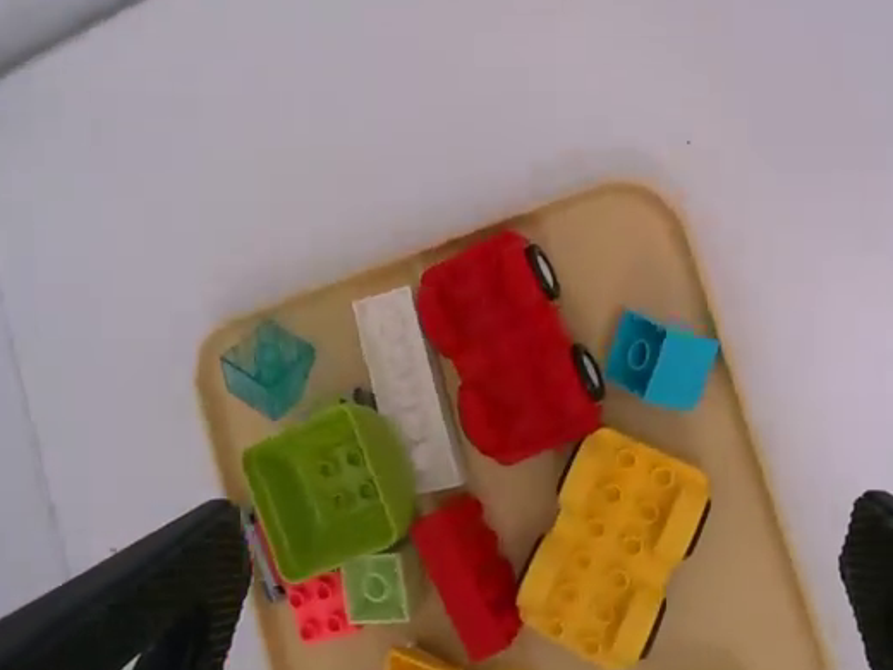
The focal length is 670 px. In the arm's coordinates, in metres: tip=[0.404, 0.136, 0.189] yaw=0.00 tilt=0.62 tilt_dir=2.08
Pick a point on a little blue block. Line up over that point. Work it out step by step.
Little blue block: at (660, 361)
Where the gripper would land: (701, 403)
Gap right in the picture ≈ -0.014 m
Gap up in the picture ≈ 0.018 m
Picture right, in the arm's axes = (cos(yaw), sin(yaw)) = (cos(0.00), sin(0.00)) = (1.000, 0.000)
Picture up, in the arm's axes = (-sin(yaw), cos(yaw)) = (0.000, 1.000)
Move = gap right · picture right + gap up · picture up = -0.014 · (1.000, 0.000) + 0.018 · (0.000, 1.000) = (-0.014, 0.018) m
Target = tip + move = (0.404, 0.136) + (-0.014, 0.018) = (0.390, 0.154) m
Distance to move = √((-0.014)² + 0.018²) = 0.023 m
Lined up to begin with (within 0.02 m)? 0.023 ≥ 0.02, so no
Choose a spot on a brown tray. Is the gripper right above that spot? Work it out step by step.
Brown tray: at (737, 627)
Where the gripper would land: (701, 403)
Gap right in the picture ≈ 0.012 m
Gap up in the picture ≈ -0.099 m
Picture right, in the arm's axes = (cos(yaw), sin(yaw)) = (cos(0.00), sin(0.00)) = (1.000, 0.000)
Picture up, in the arm's axes = (-sin(yaw), cos(yaw)) = (0.000, 1.000)
Move = gap right · picture right + gap up · picture up = 0.012 · (1.000, 0.000) + (-0.099) · (0.000, 1.000) = (0.012, -0.099) m
Target = tip + move = (0.404, 0.136) + (0.012, -0.099) = (0.416, 0.037) m
Distance to move = √(0.012² + (-0.099)²) = 0.100 m
Lined up (within 0.02 m)? 0.100 ≥ 0.02, so no
